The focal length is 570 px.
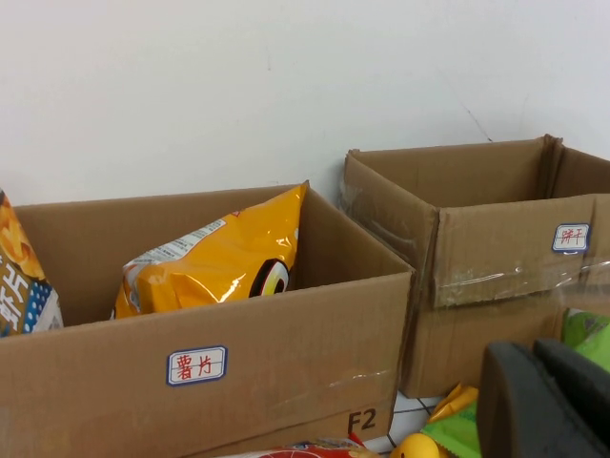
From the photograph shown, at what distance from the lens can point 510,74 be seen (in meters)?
0.646

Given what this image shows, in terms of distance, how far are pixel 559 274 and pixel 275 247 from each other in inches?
9.93

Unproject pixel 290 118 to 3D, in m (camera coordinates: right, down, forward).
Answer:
(-0.012, -0.117, 0.572)

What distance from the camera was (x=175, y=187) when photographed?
55.8cm

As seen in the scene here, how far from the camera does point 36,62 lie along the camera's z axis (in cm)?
47.6

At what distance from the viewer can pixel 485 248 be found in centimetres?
47.2

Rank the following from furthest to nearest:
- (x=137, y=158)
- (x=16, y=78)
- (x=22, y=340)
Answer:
(x=137, y=158) → (x=16, y=78) → (x=22, y=340)

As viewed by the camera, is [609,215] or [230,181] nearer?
[609,215]

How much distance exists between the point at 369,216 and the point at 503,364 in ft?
1.453

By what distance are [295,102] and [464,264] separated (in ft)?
0.751

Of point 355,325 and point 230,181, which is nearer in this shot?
point 355,325

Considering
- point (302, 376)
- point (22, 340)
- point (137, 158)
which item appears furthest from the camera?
point (137, 158)

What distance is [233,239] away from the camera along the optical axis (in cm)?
49.4

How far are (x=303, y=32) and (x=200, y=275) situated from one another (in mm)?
256

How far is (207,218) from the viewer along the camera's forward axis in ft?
1.786

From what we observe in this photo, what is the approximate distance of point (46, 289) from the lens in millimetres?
399

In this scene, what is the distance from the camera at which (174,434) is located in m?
0.382

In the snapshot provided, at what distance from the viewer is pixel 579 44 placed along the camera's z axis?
0.664 metres

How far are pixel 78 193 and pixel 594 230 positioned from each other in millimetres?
457

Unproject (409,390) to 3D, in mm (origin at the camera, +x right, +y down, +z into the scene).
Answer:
(98, 141, 525)

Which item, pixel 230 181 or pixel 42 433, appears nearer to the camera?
pixel 42 433

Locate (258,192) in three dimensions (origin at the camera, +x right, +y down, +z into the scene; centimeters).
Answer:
(-4.2, -4.3, 56.3)

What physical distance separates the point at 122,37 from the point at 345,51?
20.9 cm
